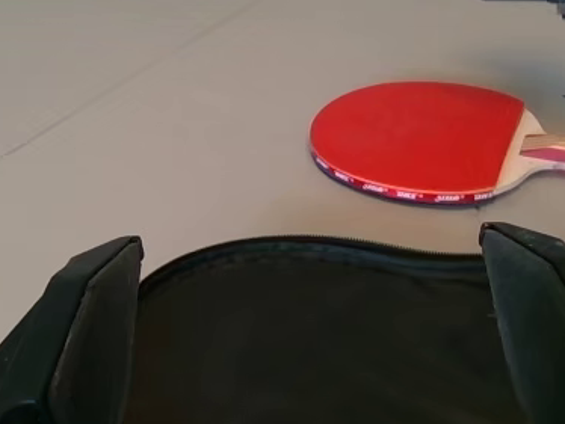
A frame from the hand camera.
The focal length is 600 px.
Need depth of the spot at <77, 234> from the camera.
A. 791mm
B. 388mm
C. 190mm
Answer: B. 388mm
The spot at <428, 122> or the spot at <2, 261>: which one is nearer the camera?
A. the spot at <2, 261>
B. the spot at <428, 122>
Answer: A. the spot at <2, 261>
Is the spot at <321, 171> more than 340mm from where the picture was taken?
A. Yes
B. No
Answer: A. Yes
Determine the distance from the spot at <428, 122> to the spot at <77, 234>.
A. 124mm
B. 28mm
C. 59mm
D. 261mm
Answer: D. 261mm
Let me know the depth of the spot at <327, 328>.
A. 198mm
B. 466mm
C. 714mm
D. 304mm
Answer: D. 304mm
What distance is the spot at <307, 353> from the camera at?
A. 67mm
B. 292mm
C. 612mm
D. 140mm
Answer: B. 292mm
